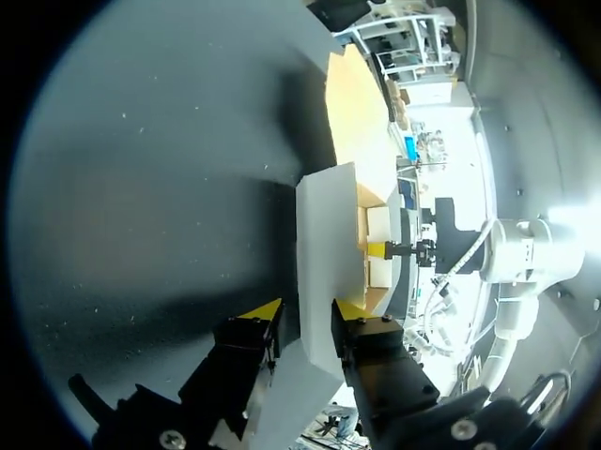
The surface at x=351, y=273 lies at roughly 12 centimetres from the camera.
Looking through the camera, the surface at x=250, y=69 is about 12 centimetres away.
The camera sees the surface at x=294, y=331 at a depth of 16 centimetres.
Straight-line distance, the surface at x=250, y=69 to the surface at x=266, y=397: 28 centimetres.
